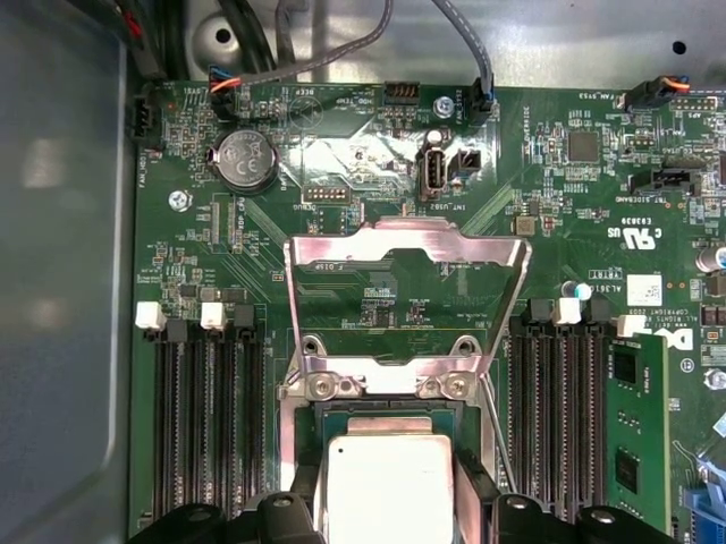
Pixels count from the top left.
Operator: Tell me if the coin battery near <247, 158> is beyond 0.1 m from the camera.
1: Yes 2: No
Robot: 1
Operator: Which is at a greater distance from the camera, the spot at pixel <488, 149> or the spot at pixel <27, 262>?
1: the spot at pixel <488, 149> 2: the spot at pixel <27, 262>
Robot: 1
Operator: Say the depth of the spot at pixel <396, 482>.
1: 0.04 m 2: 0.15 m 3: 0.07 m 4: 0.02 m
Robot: 2
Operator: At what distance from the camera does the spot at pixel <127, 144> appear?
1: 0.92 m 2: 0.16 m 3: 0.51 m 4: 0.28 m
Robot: 2
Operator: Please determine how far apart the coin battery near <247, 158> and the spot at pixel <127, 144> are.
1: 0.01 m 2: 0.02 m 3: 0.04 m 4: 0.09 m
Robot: 3
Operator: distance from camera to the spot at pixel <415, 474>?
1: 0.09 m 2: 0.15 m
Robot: 2
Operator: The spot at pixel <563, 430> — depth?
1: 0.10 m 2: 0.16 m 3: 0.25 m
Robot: 2
